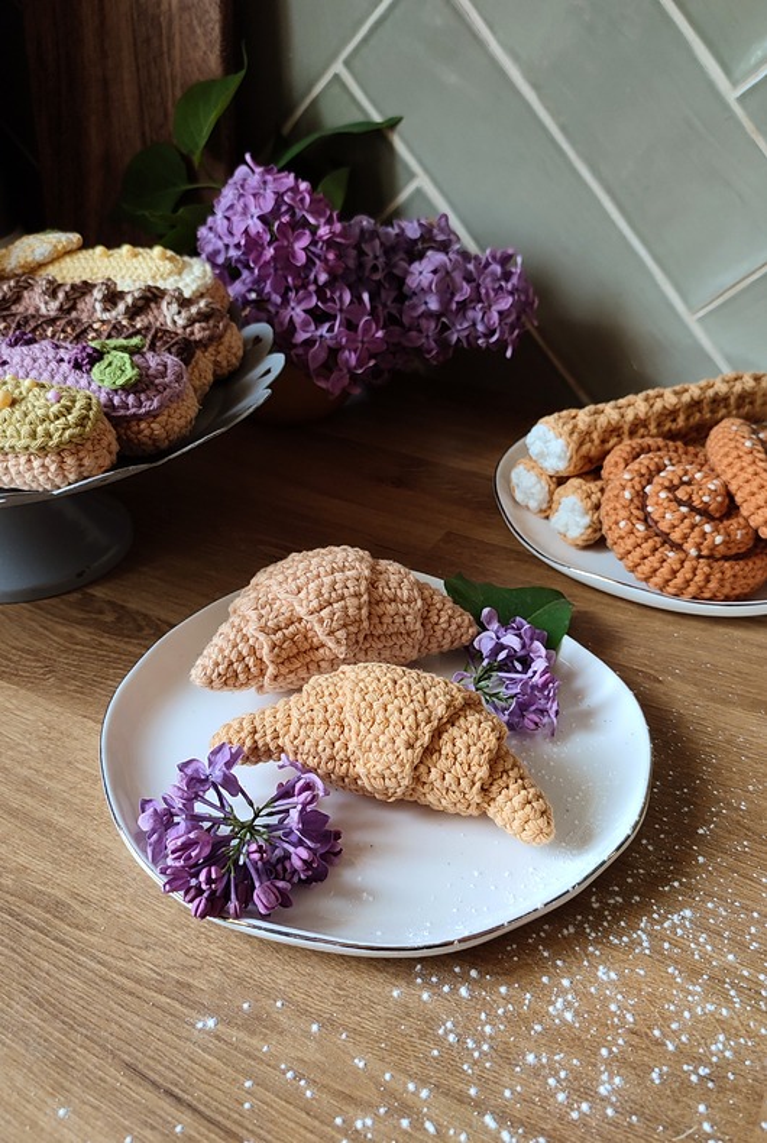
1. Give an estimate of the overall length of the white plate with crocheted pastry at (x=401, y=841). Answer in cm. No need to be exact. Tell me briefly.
Looks like 20 centimetres.
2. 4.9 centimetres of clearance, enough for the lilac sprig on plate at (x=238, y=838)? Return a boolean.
False
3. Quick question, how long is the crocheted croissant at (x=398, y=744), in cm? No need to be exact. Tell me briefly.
around 12 centimetres
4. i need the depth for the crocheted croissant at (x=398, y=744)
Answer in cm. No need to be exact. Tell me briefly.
Approximately 51 centimetres.
